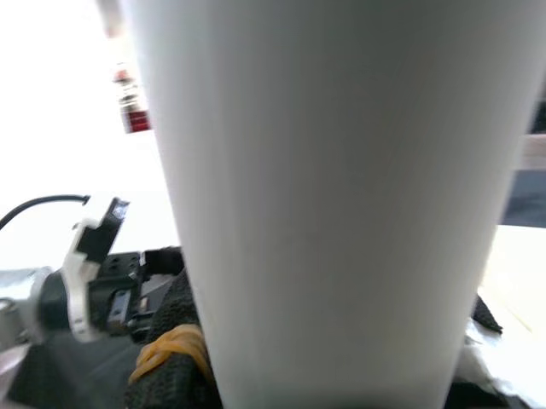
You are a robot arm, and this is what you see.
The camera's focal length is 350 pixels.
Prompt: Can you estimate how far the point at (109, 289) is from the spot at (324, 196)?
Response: About 23.2 cm

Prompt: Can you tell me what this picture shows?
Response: A smooth, pale grey tapered object fills the middle of a close-up view, with dark textured gripper parts, a tan band and a black cable around it, against a very bright, blurry background.

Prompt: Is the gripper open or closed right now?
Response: It looks partly open, with its dark, textured fingers spread apart on either side of something.

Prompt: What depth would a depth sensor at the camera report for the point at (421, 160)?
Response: About 4.4 cm

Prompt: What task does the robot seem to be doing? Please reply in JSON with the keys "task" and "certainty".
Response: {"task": "grasping or holding a smooth, pale, tapered object", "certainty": "moderate"}

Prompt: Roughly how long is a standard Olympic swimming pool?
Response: About 50 metres

